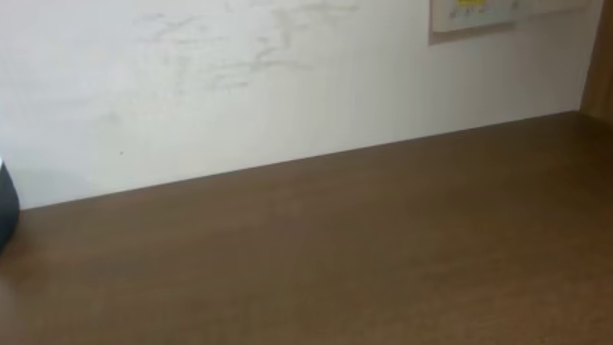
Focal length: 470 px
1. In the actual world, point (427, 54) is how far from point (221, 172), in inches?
12.3 inches
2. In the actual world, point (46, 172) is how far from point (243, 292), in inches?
13.5 inches
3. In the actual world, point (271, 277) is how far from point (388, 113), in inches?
13.1 inches
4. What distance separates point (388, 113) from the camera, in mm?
658 millimetres
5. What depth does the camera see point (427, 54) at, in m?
0.638 metres
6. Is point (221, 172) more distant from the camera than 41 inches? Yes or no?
no
